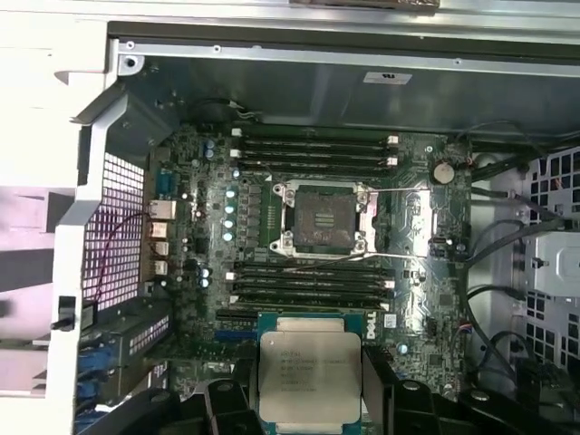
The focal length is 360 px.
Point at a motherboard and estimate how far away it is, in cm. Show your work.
Pixel: (278, 219)
Opposite edges: (153, 260), (460, 261)
Span in pixels = sqrt((460 - 153)^2 + (261 - 260)^2) = 307 px
Actual span: about 29.5 cm
Distance = focal length * actual span / span in pixels = 360 * 29.5 / 307 = 34.6 cm
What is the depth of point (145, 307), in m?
0.311
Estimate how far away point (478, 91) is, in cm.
24.8
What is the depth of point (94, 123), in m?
0.218
